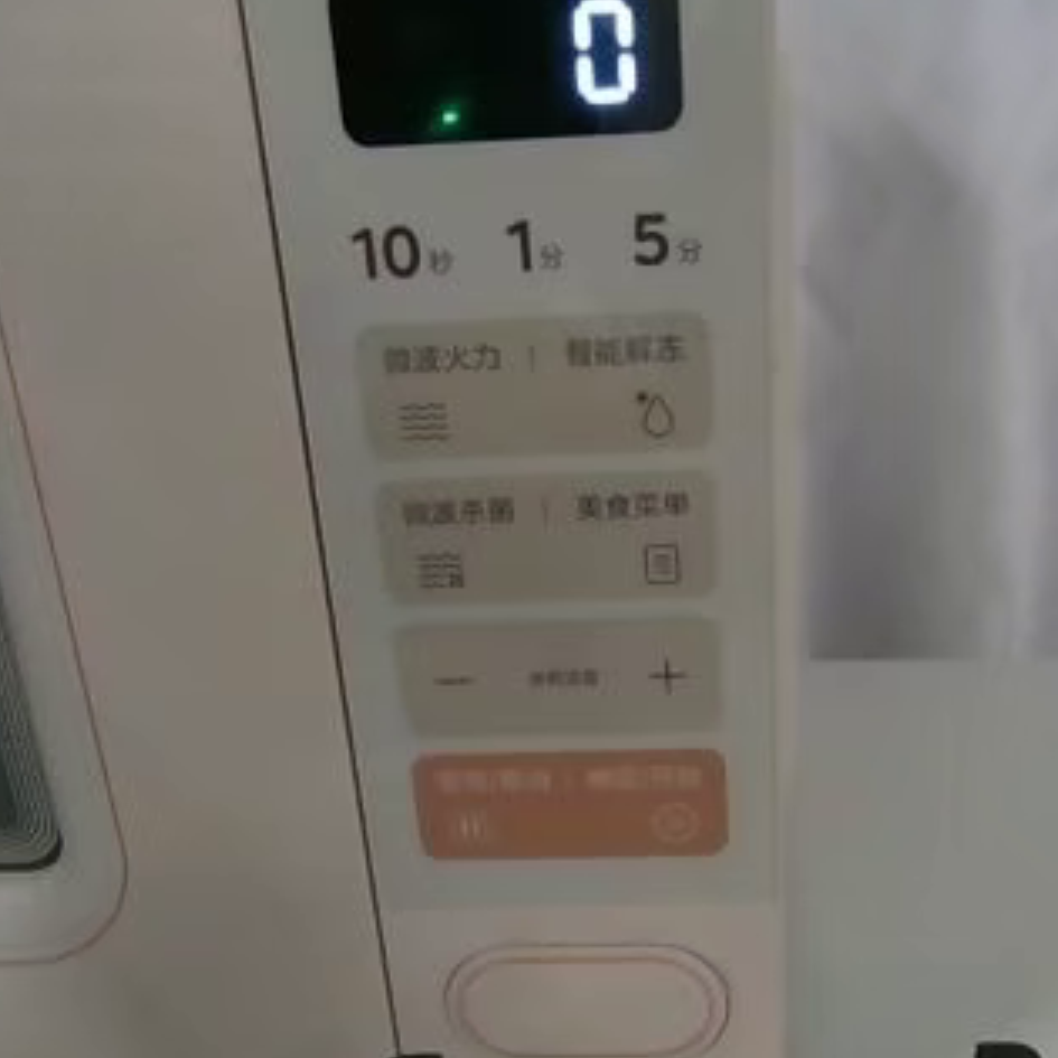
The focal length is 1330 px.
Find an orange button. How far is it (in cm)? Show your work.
Pixel: (653, 801)
Edges: (418, 804), (727, 804)
Size in pixels = 727 − 418 = 309 px
Physical size ≈ 5.9 cm
Distance from the camera = focal length × physical size / size in pixels = 1330 × 5.9 / 309 = 25.4 cm
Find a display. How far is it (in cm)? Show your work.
Pixel: (555, 52)
Edges: (336, 63), (681, 44)
Size in pixels = √((681 − 336)² + (63 − 44)²) = 346 px
Physical size ≈ 5.3 cm
Distance from the camera = focal length × physical size / size in pixels = 1330 × 5.3 / 346 = 20.4 cm
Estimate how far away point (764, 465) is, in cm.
22.4
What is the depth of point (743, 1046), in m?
0.274
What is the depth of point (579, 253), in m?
0.211
